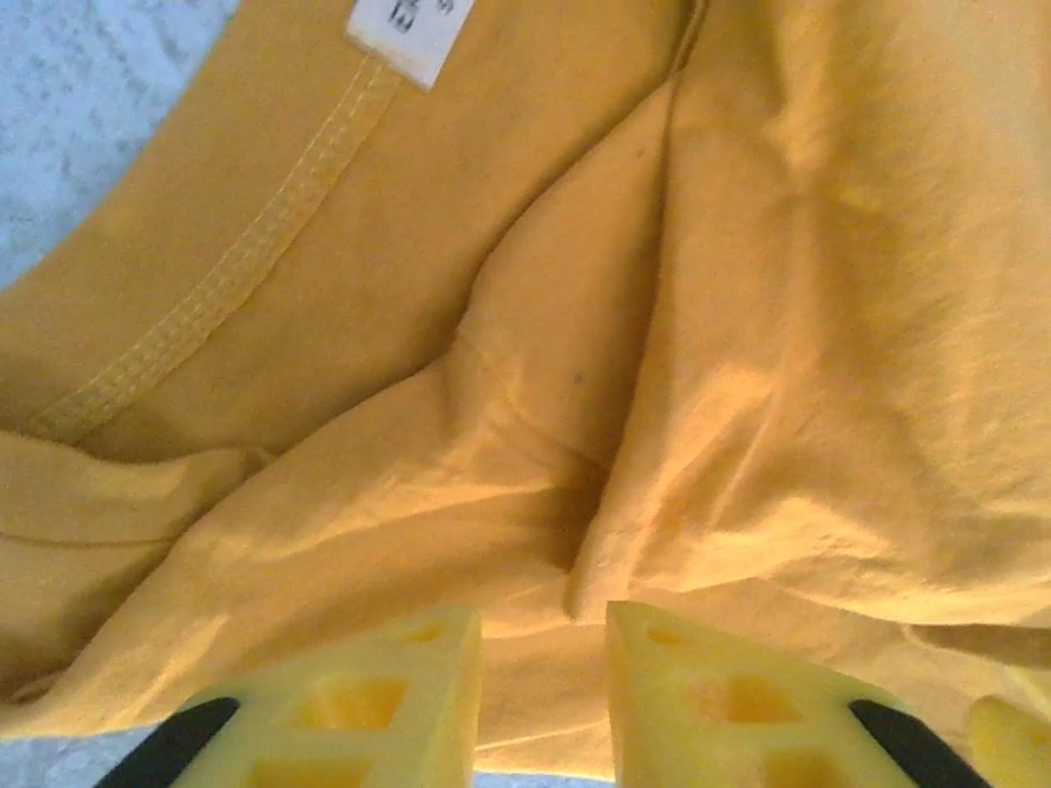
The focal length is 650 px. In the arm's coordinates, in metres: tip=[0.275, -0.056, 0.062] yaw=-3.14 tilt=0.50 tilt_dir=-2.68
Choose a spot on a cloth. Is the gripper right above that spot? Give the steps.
Cloth: pixel (659, 311)
Spot straight below the gripper: (450, 525)
Offset right in the picture ≈ 0.040 m
Offset up in the picture ≈ 0.042 m
Picture right, in the arm's axes = (cos(yaw), sin(yaw)) = (cos(-3.14), sin(-3.14)) = (-1.000, -0.002)
Picture up, in the arm's axes = (-sin(yaw), cos(yaw)) = (0.002, -1.000)
Move = offset right × picture right + offset up × picture up = 0.040 × (-1.000, -0.002) + 0.042 × (0.002, -1.000) = (-0.040, -0.042) m
Target = tip + move = (0.275, -0.056) + (-0.040, -0.042) = (0.235, -0.098) m
Distance to move = √((-0.040)² + (-0.042)²) = 0.058 m
Lined up (within 0.02 m)? 0.058 ≥ 0.02, so no
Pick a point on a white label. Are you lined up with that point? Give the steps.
White label: pixel (414, 33)
Spot straight below the gripper: (450, 525)
Offset right in the picture ≈ -0.003 m
Offset up in the picture ≈ 0.089 m
Picture right, in the arm's axes = (cos(yaw), sin(yaw)) = (cos(-3.14), sin(-3.14)) = (-1.000, -0.002)
Picture up, in the arm's axes = (-sin(yaw), cos(yaw)) = (0.002, -1.000)
Move = offset right × picture right + offset up × picture up = -0.003 × (-1.000, -0.002) + 0.089 × (0.002, -1.000) = (0.003, -0.089) m
Target = tip + move = (0.275, -0.056) + (0.003, -0.089) = (0.278, -0.145) m
Distance to move = √(0.003² + (-0.089)²) = 0.089 m
Lined up (within 0.02 m)? 0.089 ≥ 0.02, so no
